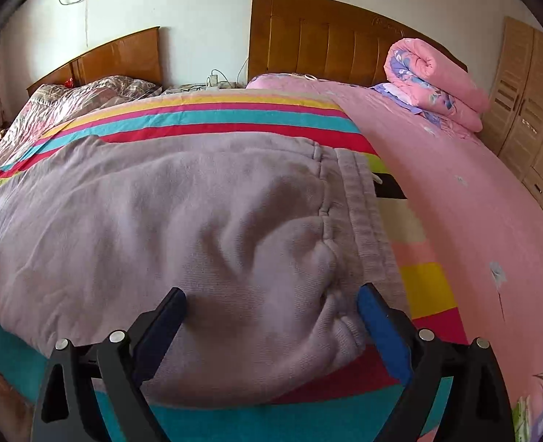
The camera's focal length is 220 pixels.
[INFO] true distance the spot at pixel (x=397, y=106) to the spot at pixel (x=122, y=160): 1.20 m.
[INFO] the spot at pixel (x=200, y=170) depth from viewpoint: 0.17 m.
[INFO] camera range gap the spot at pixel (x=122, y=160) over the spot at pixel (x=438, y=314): 0.08 m.
